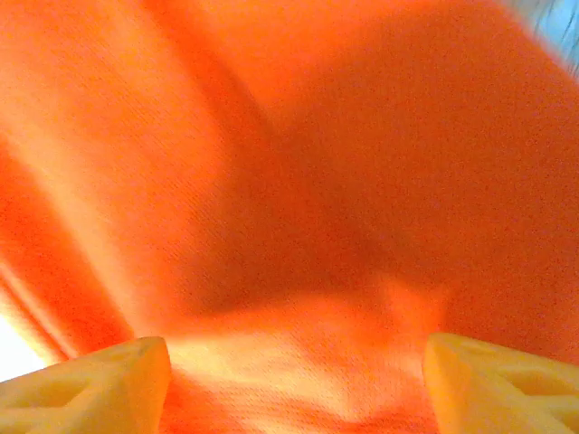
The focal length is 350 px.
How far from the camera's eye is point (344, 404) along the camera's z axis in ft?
0.35

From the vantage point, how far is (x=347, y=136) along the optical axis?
0.10 m

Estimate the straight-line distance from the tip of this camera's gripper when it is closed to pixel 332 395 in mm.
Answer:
25

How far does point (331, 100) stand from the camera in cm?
9.6

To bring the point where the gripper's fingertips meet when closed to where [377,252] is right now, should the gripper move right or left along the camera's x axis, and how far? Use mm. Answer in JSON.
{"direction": "right", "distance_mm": 24}

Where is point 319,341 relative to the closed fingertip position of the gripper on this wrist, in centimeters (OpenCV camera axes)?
(0.7, 0.2, 1.2)

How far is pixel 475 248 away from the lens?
0.329 feet

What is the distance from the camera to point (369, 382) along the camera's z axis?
0.348 ft

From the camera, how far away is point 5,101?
0.329ft

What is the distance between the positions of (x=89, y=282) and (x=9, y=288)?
2.2 centimetres

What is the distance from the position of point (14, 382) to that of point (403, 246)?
9.6cm

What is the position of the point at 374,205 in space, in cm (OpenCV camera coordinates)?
(2.4, -0.3, 10.2)

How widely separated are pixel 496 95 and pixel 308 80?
4.9cm

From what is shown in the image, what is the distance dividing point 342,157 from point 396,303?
45 millimetres

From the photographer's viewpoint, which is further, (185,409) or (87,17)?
(185,409)

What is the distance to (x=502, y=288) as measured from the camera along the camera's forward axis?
101mm

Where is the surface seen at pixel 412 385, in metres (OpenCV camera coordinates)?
(0.037, 0.051, 0.106)

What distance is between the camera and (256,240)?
4.08 inches

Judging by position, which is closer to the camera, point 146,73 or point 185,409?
point 146,73

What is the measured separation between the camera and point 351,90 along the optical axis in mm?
95

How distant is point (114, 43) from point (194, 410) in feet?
0.38

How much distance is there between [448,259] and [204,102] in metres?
0.08

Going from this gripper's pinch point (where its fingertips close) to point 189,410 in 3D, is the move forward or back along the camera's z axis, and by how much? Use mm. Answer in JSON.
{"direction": "forward", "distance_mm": 26}

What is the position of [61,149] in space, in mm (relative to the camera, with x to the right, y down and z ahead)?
(-70, -20, 106)
